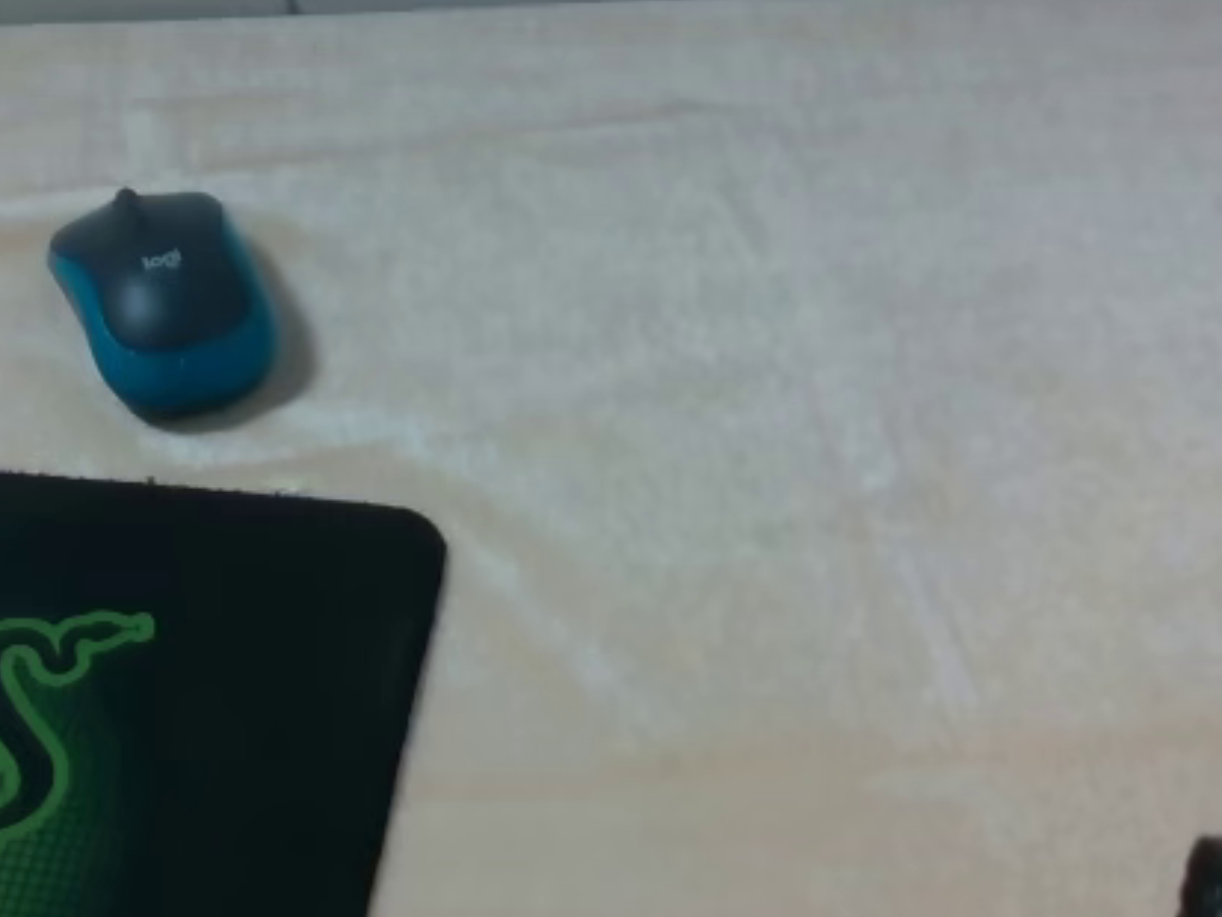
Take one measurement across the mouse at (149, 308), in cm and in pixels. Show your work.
Real size ~ 5.5 cm
Edges: (89, 339), (253, 257)
Size in pixels = sqrt((253 - 89)**2 + (339 - 257)**2) = 183 px
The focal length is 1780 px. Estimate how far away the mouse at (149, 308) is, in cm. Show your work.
Distance = focal length * real size / size in pixels = 1780 * 5.5 / 183 = 53.5 cm
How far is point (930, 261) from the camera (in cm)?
55.3
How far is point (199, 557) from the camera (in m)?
0.486
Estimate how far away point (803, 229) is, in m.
0.568
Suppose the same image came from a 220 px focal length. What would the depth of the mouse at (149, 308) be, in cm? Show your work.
Distance = focal length * real size / size in pixels = 220 * 5.5 / 183 = 6.6 cm
